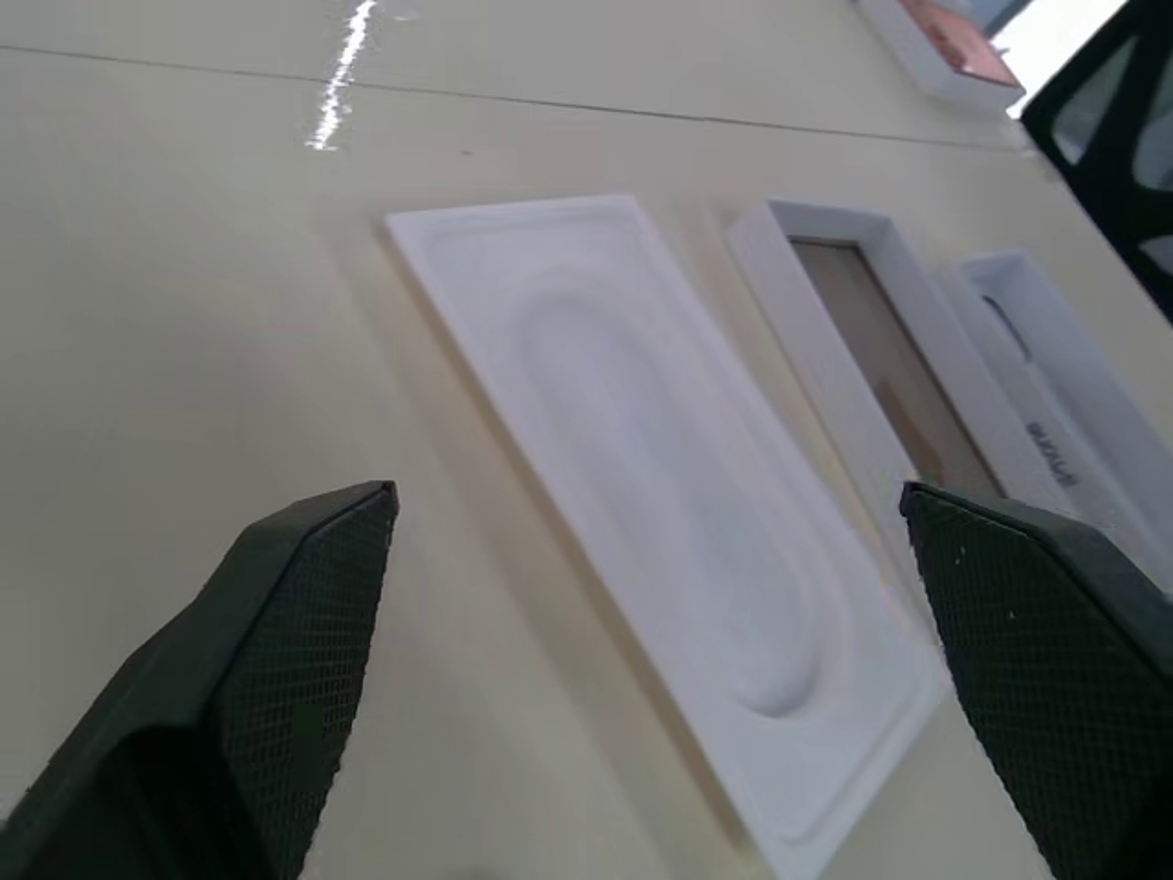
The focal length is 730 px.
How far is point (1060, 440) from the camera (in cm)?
30.6
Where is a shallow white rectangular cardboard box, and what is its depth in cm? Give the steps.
Pixel: (800, 677)
Edge pixels: (519, 203), (873, 792)
Span in pixels = sqrt((873 - 519)^2 + (792 - 203)^2) = 687 px
True span ≈ 17.9 cm
Distance = focal length * true span / span in pixels = 730 * 17.9 / 687 = 19.0 cm
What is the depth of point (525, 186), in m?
0.208
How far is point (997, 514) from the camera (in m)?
0.083
